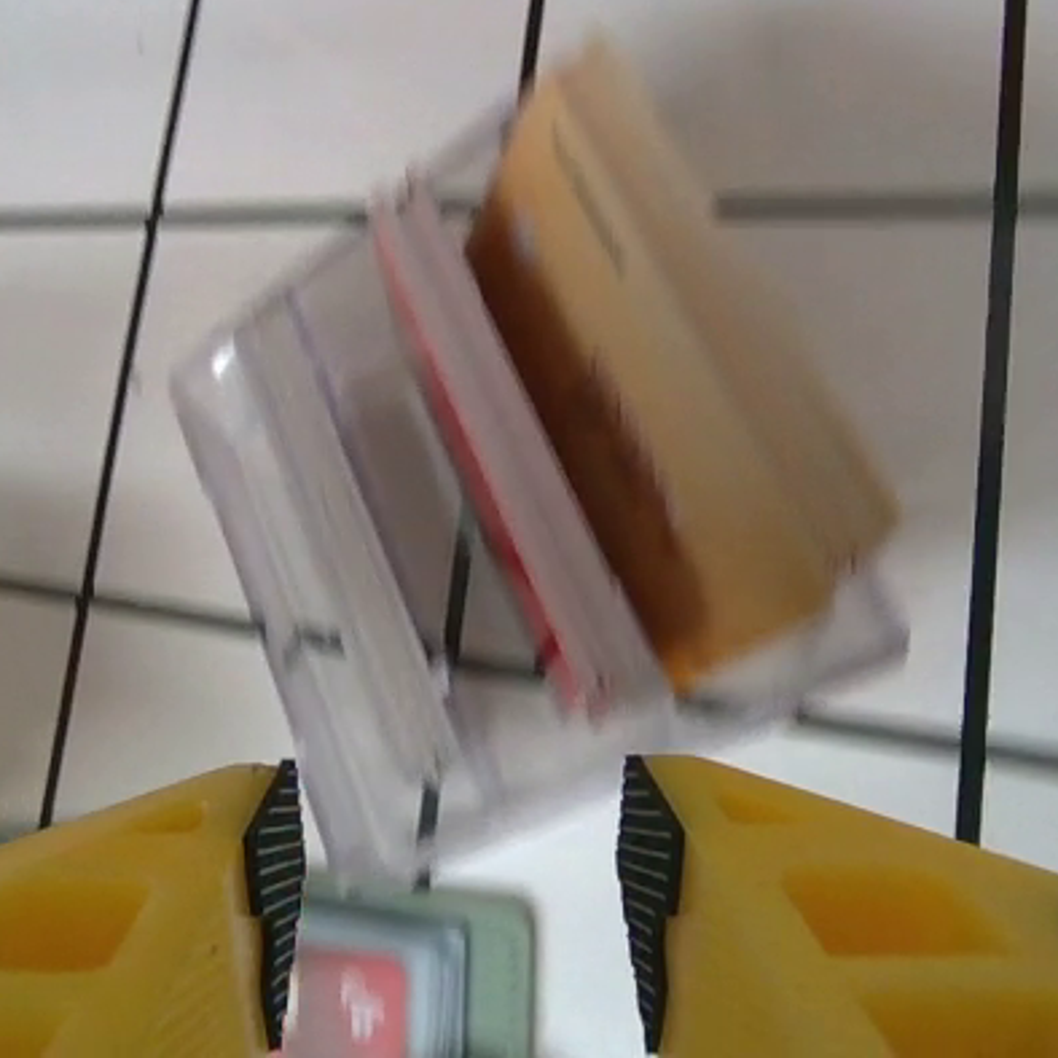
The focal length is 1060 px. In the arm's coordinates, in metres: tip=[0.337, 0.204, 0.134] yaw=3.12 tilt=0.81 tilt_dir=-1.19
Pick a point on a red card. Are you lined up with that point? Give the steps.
Red card: pixel (350, 992)
Going straight down, the gripper lands at: (700, 759)
Error right in the image ≈ -0.071 m
Error up in the image ≈ -0.045 m
Image right, in the arm's axes = (cos(yaw), sin(yaw)) = (cos(3.12), sin(3.12)) = (-1.000, 0.022)
Image up, in the arm's axes = (-sin(yaw), cos(yaw)) = (-0.022, -1.000)
Move = error right · image right + error up · image up = -0.071 · (-1.000, 0.022) + (-0.045) · (-0.022, -1.000) = (0.072, 0.043) m
Target = tip + move = (0.337, 0.204) + (0.072, 0.043) = (0.409, 0.247) m
Length of the move = √(0.072² + 0.043²) = 0.084 m
Lined up (within 0.02 m)? 0.084 ≥ 0.02, so no
